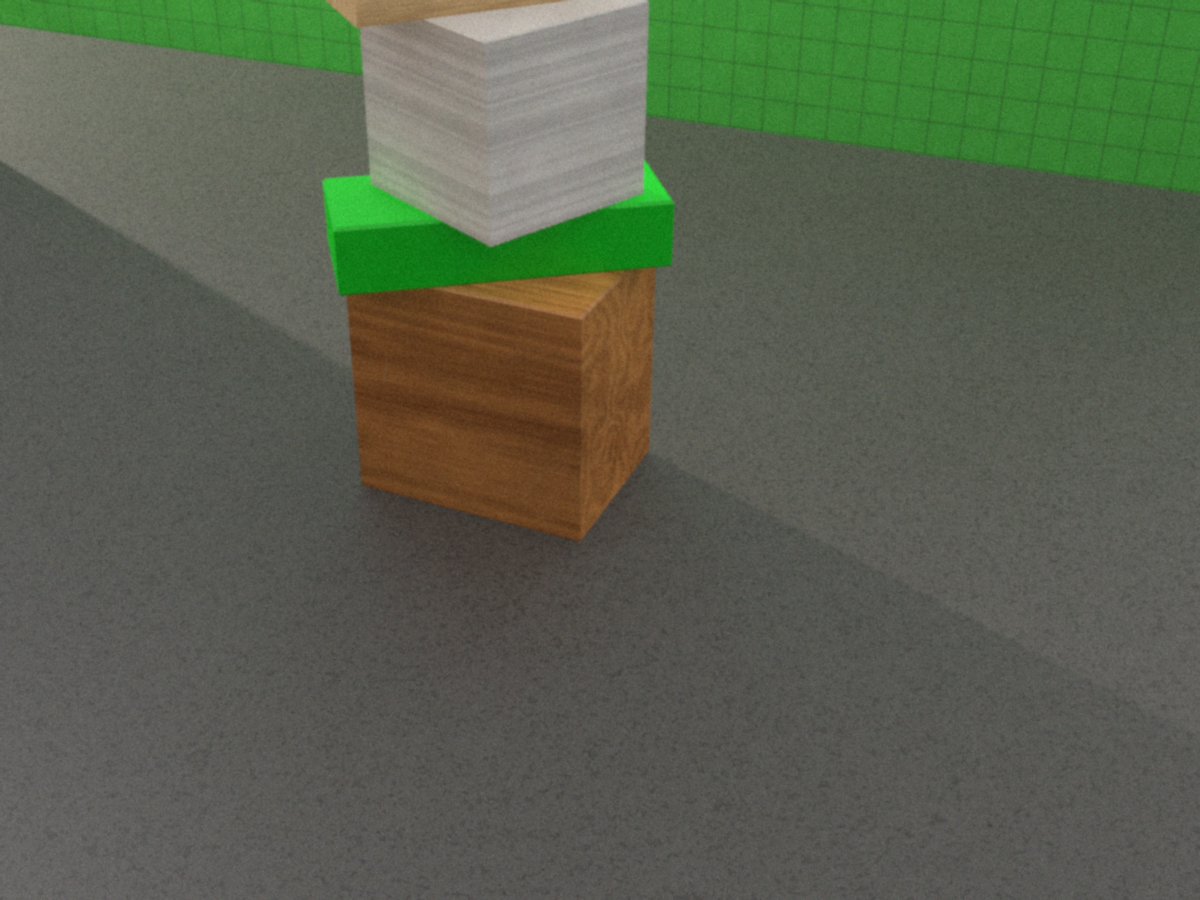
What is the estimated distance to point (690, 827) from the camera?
41.4cm

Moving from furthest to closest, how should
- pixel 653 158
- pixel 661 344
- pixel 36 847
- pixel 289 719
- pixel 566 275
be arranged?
pixel 653 158, pixel 661 344, pixel 566 275, pixel 289 719, pixel 36 847

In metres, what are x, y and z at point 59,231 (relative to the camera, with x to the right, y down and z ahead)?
(-0.249, -0.101, 0.724)

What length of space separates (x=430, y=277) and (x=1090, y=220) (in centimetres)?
39.2

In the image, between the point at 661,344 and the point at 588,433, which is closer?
the point at 588,433

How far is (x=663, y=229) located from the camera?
499 mm

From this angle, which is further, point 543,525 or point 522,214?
point 543,525

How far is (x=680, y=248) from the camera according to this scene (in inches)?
28.24

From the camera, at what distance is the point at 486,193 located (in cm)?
45.5

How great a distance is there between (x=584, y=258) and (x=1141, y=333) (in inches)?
10.94

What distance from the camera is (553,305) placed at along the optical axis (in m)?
0.48

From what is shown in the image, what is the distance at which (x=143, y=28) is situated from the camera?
125.5 centimetres

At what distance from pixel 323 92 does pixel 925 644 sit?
21.54 inches

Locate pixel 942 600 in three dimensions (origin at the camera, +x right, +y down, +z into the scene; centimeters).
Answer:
(10.9, 4.8, 49.8)

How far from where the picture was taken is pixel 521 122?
0.45 meters

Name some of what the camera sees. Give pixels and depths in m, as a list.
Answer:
- block [506,394]: 0.502 m

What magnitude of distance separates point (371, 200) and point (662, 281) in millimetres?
221

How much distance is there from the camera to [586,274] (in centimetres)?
50.1
